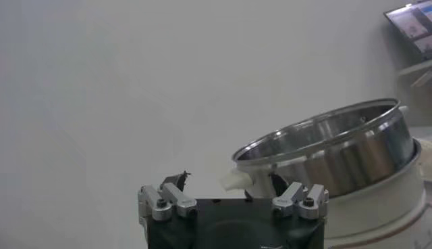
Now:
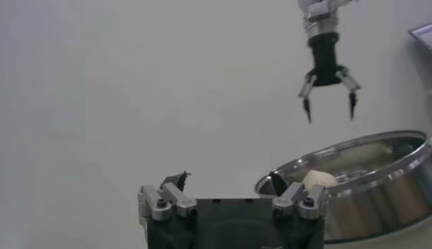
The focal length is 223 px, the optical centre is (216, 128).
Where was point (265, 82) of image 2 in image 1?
[245, 59]
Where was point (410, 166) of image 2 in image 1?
[380, 127]
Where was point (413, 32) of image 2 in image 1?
[387, 14]
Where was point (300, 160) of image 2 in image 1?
[278, 133]
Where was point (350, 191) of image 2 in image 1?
[324, 151]
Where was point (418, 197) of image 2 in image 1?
[385, 156]
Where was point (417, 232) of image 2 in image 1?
[382, 188]
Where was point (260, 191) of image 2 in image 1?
[237, 159]
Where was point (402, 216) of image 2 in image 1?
[371, 174]
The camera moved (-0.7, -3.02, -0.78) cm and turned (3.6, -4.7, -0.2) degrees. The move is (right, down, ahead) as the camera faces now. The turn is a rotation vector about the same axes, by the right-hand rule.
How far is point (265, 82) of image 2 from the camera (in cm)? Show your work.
Same point in image 1: (245, 59)
Lens distortion: small
With the camera's turn undone = (245, 59) rotated by (-3.6, 4.7, 0.2) degrees = (263, 73)
Parallax in y = 73 - 82 = -9 px, too small to triangulate
Depth ~ 78.9 cm
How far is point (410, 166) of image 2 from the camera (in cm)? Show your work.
Same point in image 1: (380, 127)
Lens distortion: small
With the camera's turn undone = (380, 127) rotated by (-3.6, 4.7, 0.2) degrees = (410, 142)
Parallax in y = 142 - 166 = -24 px
Pixels from centre = 142 - 128 = 14 px
Depth = (focal length * move down - pixels from centre * move ahead) / parallax = (223 * (-3.02) - 14 * (-0.78)) / (-24) = (-673.46 - (-10.92)) / (-24) = -662.54 / (-24) = 27.6 cm
